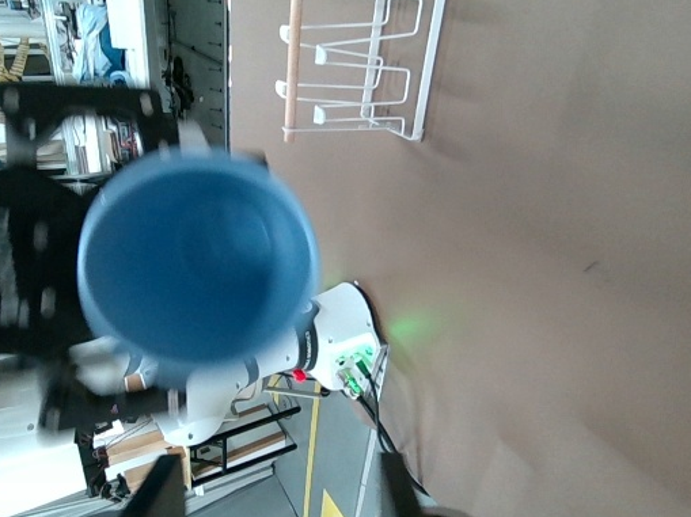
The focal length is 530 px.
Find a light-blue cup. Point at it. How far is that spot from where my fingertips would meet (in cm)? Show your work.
Where the fingertips would meet: at (279, 475), depth ≈ 16.4 cm
Light-blue cup: at (200, 261), depth ≈ 19.0 cm
Forward = object depth - fingertip depth = 19.0 - 16.4 = 2.6 cm
Right of the fingertips ≈ -3.0 cm
Down from the fingertips ≈ -6.8 cm
Distance = sqrt(forward^2 + right^2 + down^2) = sqrt(2.6^2 + (-3.0)^2 + (-6.8)^2) = 7.9 cm
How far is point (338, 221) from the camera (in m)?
1.003
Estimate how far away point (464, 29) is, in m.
0.638
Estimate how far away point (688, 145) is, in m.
0.445
